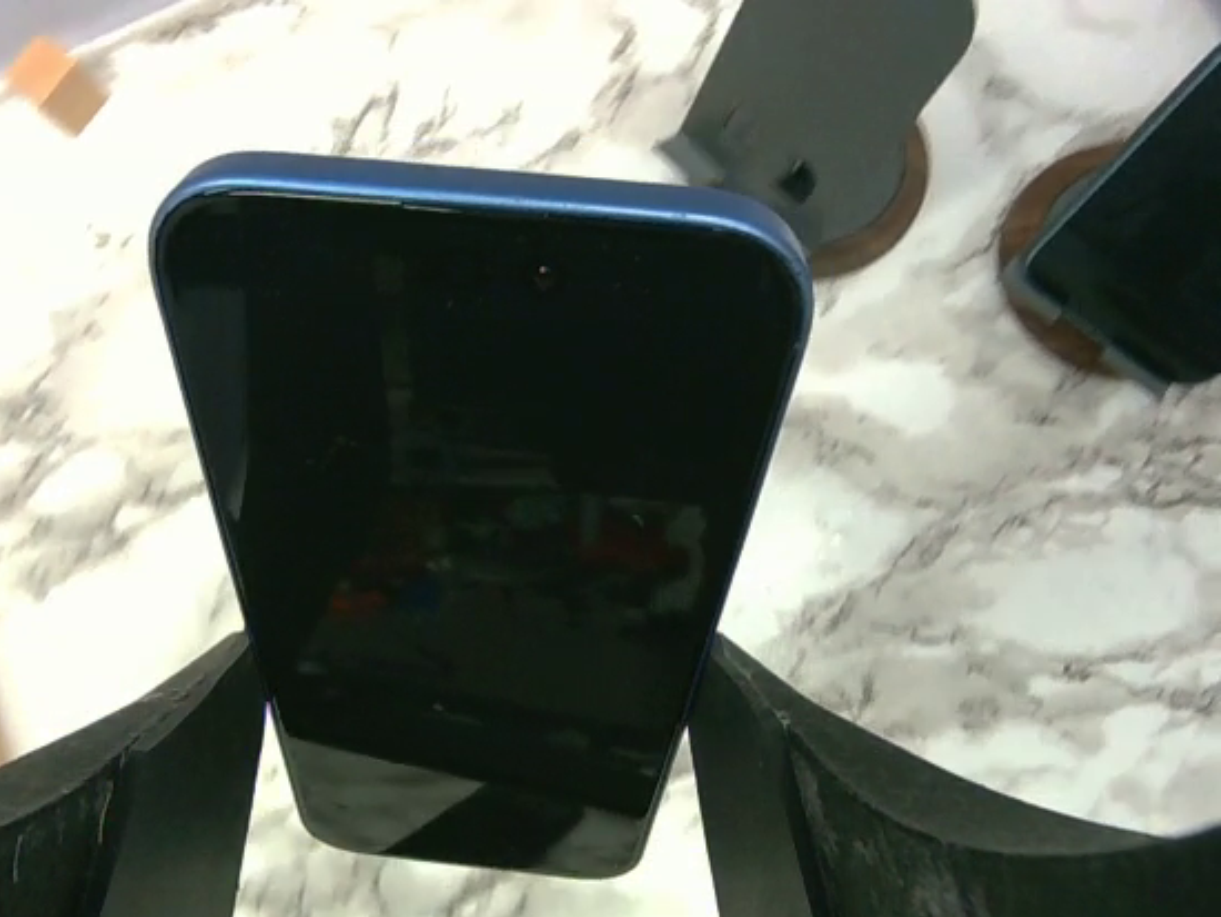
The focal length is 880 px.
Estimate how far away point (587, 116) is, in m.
0.364
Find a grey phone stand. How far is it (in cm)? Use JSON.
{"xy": [833, 92], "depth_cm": 27.1}
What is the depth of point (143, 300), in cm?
37.4
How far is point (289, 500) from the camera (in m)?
0.114
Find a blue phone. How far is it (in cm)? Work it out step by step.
Location: (469, 445)
Edge pixels: (208, 494), (741, 542)
Apparent size = sqrt((741 - 208)^2 + (542 - 494)^2) = 535 px
Physical size: about 7.0 cm
Distance from the camera = focal length * physical size / apparent size = 880 * 7.0 / 535 = 11.5 cm
